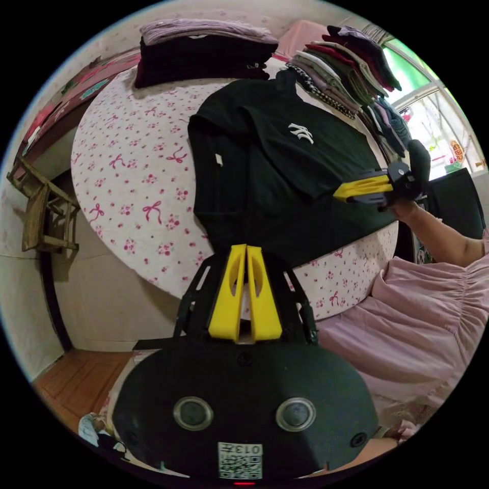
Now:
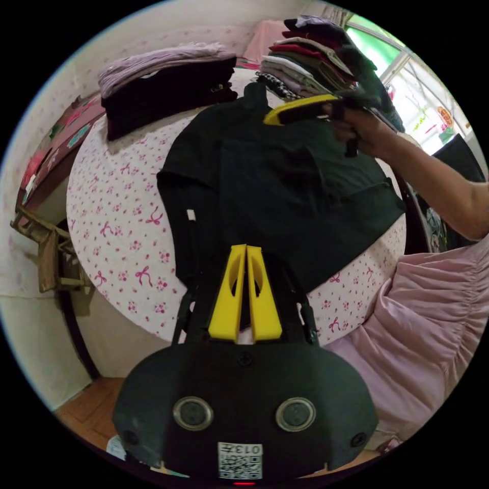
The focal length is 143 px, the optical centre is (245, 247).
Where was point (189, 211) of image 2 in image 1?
[217, 155]
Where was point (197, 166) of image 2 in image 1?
[229, 122]
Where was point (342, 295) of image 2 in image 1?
[342, 271]
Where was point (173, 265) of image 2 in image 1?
[190, 204]
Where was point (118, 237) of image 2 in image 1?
[131, 169]
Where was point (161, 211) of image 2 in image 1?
[185, 151]
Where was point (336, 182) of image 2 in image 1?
[346, 172]
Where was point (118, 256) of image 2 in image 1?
[126, 188]
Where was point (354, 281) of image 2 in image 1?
[353, 262]
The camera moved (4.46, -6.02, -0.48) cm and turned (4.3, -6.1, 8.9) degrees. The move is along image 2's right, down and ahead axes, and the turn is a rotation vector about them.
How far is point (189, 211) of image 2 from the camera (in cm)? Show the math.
Same point in image 1: (217, 155)
Lens distortion: too large to triangulate
Depth by eye ≈ 20.5 cm
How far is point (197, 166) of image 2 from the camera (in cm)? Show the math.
Same point in image 1: (229, 122)
Lens distortion: too large to triangulate
Depth by eye ≈ 22.3 cm
